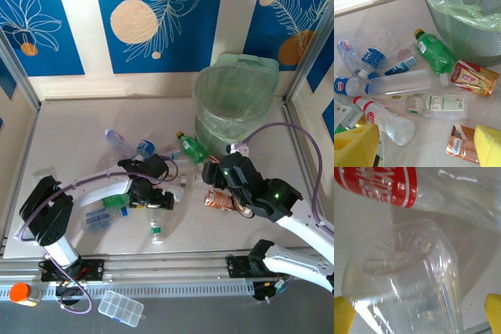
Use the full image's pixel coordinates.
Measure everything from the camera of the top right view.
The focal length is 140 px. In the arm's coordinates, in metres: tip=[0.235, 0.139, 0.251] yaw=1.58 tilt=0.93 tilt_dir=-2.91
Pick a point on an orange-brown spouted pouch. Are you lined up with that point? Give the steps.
Orange-brown spouted pouch: at (463, 146)
Spot straight below the gripper: (453, 140)
Error right in the picture: about 0.016 m
Error up in the picture: about -0.010 m
Picture right, in the arm's axes = (cos(yaw), sin(yaw)) = (cos(1.58), sin(1.58)) = (-0.009, 1.000)
Picture up, in the arm's axes = (-sin(yaw), cos(yaw)) = (-1.000, -0.009)
Move = error right * picture right + error up * picture up = 0.016 * (-0.009, 1.000) + (-0.010) * (-1.000, -0.009) = (0.010, 0.016) m
New position = tip + move = (0.235, 0.139) + (0.010, 0.016) = (0.245, 0.155) m
Distance to move = sqrt(0.010^2 + 0.016^2) = 0.019 m
Lined up (within 0.02 m)? 0.019 < 0.02, so yes
